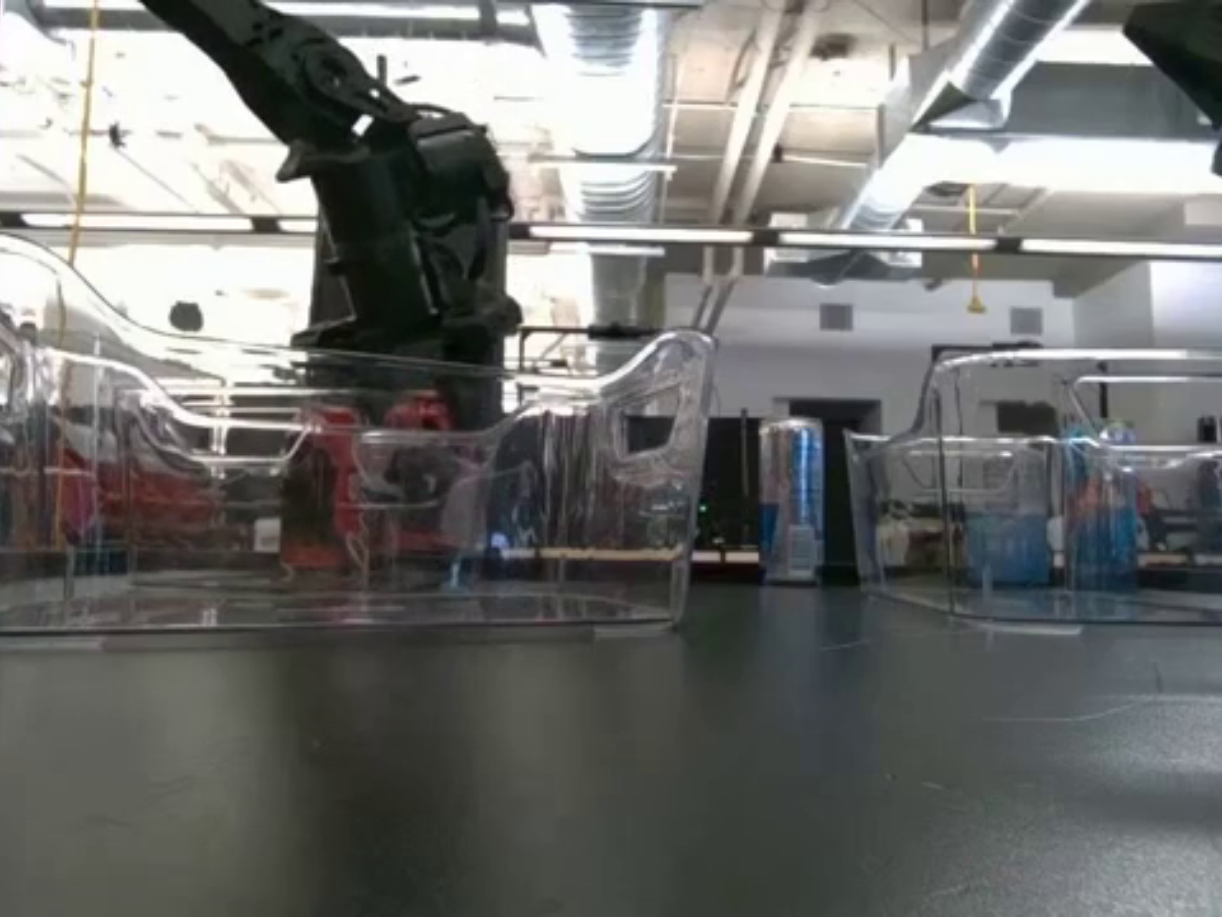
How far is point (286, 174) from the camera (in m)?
0.543
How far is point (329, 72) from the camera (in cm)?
53.5
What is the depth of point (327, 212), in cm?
56.4
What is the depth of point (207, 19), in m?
0.511
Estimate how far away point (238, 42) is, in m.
0.520
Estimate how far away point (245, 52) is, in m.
0.519
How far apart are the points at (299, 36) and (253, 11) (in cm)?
3.1
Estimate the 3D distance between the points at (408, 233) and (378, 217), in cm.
2.5
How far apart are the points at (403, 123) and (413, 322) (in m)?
0.133
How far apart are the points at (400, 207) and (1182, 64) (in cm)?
48.0
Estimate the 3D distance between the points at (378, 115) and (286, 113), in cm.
5.9
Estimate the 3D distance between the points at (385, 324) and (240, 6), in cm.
21.3
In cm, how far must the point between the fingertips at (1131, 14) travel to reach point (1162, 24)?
2.4
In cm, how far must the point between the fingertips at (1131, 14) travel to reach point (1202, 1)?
3.6
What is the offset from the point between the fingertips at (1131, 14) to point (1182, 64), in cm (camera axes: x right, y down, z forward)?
2.6, 3.0, -0.4
